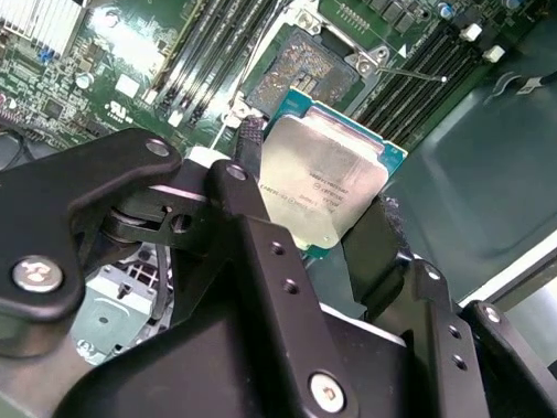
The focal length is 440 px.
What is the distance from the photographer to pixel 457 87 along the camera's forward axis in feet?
0.931

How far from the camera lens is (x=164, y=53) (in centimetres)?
27.9

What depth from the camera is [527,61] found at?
25.5 cm

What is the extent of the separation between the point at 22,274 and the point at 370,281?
0.101 m

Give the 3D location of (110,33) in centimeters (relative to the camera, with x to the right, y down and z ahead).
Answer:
(-10.6, -11.0, 27.5)

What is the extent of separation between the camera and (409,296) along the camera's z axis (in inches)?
4.34

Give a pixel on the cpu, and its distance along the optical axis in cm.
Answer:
[325, 185], 14.5 cm

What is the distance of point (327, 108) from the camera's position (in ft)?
0.462

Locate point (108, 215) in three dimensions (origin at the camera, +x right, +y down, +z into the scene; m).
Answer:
(-0.038, 0.002, 0.097)

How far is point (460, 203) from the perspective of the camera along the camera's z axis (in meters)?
0.240

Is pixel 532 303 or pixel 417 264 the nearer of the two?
pixel 417 264

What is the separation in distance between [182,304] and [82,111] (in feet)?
0.822

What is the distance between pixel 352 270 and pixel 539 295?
274mm

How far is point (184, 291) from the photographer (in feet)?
0.333

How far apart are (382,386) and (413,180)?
0.234 meters

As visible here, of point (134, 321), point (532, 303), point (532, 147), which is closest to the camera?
point (532, 147)

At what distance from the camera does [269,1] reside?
0.261 meters

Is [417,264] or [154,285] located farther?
[154,285]
